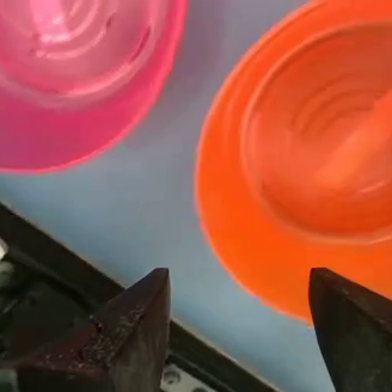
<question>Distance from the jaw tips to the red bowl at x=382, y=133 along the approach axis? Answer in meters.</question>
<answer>0.057 m</answer>
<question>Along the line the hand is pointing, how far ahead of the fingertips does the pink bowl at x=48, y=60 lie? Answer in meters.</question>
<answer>0.065 m</answer>
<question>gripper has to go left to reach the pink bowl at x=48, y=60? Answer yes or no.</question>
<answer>Yes</answer>
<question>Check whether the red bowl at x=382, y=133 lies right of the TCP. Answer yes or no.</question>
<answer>Yes</answer>
